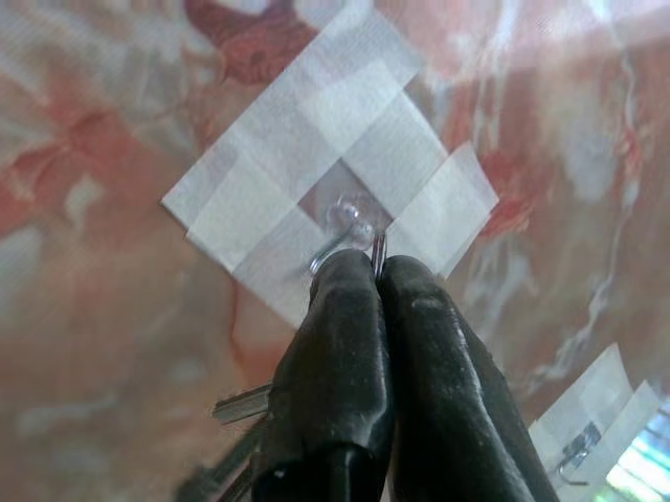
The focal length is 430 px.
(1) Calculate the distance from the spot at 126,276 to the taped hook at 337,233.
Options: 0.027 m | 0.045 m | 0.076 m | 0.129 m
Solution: 0.076 m
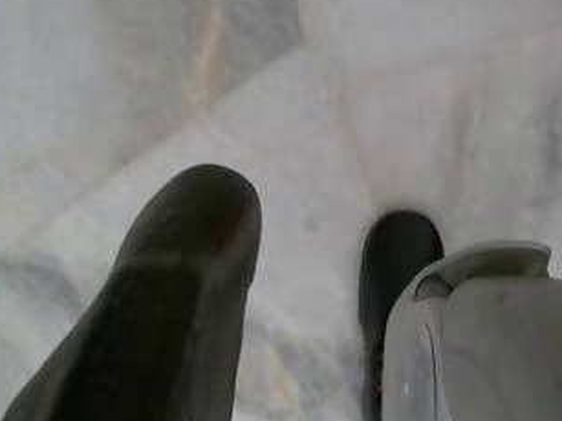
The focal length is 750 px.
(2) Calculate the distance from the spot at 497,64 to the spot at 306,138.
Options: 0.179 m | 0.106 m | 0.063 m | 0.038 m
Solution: 0.179 m
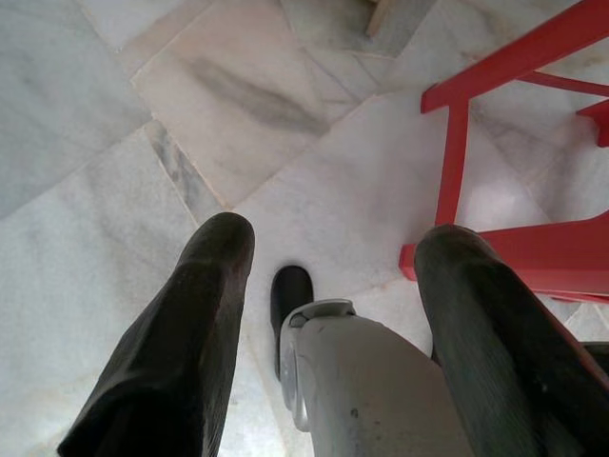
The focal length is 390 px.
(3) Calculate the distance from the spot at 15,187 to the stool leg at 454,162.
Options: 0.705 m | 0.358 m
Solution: 0.705 m
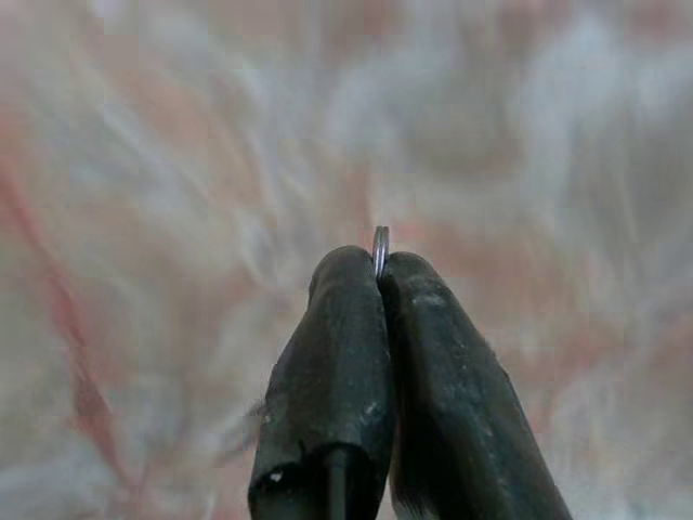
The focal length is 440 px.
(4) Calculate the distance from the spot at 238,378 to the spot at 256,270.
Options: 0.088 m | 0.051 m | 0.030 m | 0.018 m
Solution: 0.088 m
